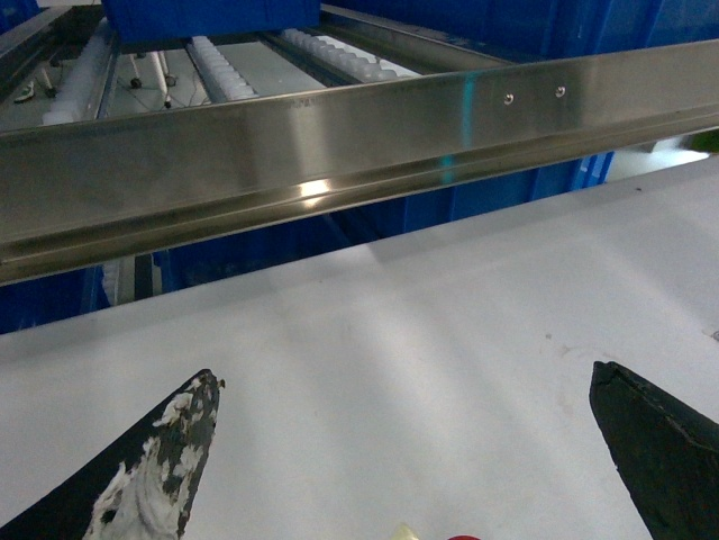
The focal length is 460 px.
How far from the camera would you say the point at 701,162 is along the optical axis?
646 mm

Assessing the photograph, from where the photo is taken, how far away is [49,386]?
0.339m

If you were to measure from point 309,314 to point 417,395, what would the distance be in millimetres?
119

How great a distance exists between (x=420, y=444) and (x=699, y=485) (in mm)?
258

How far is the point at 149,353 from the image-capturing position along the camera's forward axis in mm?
364

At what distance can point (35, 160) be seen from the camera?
26.4 centimetres

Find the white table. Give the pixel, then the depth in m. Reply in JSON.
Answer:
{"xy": [449, 336], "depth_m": 0.391}

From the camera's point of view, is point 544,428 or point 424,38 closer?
point 544,428

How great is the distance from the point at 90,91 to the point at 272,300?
32.6 cm

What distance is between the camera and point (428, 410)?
33.9 cm

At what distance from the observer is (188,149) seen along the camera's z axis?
0.980 ft

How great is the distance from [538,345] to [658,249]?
224 mm

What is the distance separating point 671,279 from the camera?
0.463 metres

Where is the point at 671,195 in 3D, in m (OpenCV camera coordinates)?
(0.386, -0.114, 0.577)

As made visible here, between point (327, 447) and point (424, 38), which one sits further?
point (424, 38)

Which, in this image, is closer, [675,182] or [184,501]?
[184,501]

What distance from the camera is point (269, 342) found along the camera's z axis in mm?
377

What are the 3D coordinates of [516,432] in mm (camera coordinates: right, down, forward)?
(106, 108, 328)

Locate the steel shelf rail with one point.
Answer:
(337,146)
